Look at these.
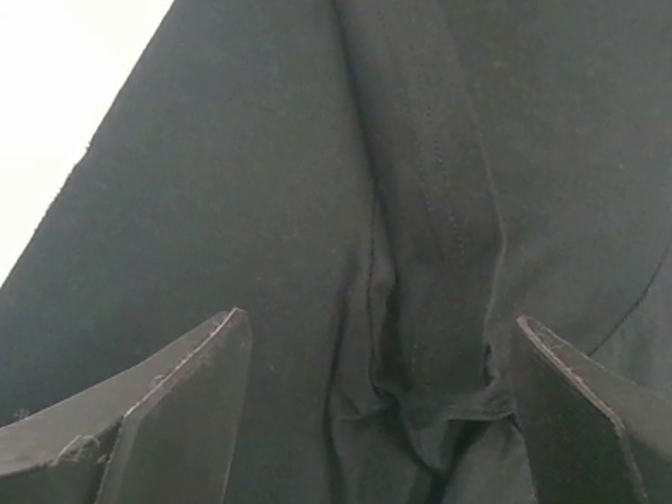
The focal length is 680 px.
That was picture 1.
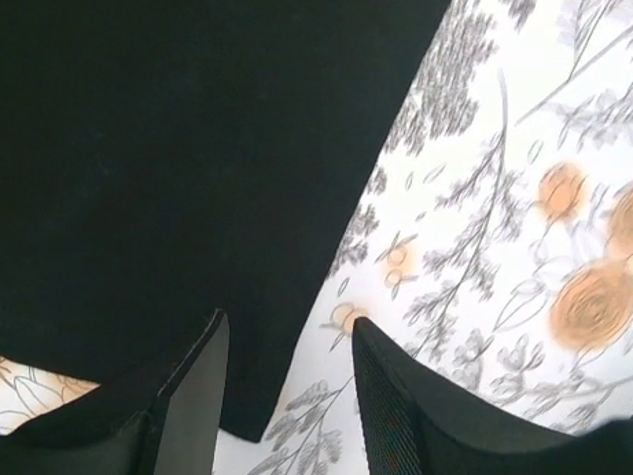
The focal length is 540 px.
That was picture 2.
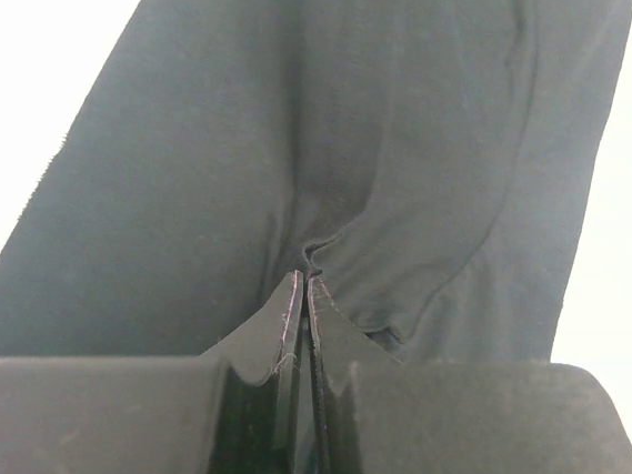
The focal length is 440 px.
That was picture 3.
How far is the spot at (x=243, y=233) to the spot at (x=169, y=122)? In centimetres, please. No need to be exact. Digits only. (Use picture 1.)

4

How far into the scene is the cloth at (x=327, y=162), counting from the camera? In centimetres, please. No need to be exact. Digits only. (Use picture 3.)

18

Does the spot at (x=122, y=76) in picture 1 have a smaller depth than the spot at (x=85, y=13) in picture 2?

no

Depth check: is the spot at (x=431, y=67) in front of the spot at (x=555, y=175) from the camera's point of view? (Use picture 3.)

yes

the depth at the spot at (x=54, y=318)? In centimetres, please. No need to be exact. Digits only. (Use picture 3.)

15

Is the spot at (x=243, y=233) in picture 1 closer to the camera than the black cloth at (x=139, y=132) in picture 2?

no

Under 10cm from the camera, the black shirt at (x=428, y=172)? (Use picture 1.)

no

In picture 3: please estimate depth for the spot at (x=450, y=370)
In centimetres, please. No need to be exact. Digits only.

3

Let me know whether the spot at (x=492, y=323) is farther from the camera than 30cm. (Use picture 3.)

no

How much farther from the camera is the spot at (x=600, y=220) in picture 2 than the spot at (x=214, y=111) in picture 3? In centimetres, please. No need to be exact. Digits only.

5

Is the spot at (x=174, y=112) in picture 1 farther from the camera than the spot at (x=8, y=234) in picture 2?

yes

